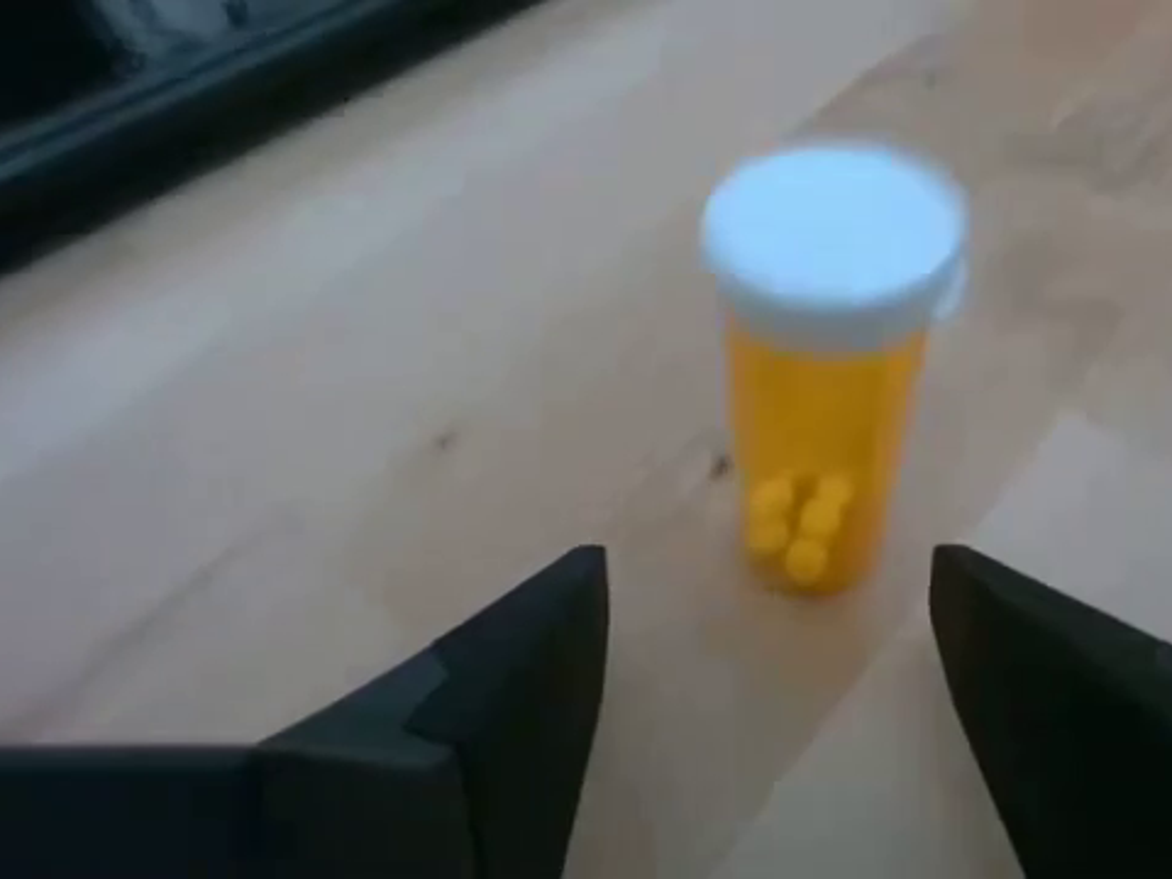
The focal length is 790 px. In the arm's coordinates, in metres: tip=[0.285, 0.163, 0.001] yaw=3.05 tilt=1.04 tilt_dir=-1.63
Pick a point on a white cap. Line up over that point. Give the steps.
White cap: at (833, 220)
Where the gripper would land: (775, 585)
Gap right in the picture ≈ 0.006 m
Gap up in the picture ≈ 0.015 m
Picture right, in the arm's axes = (cos(yaw), sin(yaw)) = (cos(3.05), sin(3.05)) = (-0.996, 0.091)
Picture up, in the arm's axes = (-sin(yaw), cos(yaw)) = (-0.091, -0.996)
Move = gap right × picture right + gap up × picture up = 0.006 × (-0.996, 0.091) + 0.015 × (-0.091, -0.996) = (-0.007, -0.014) m
Target = tip + move = (0.285, 0.163) + (-0.007, -0.014) = (0.278, 0.149) m
Length of the move = √((-0.007)² + (-0.014)²) = 0.016 m
Lined up before the move (within 0.02 m)? 0.016 < 0.02, so yes
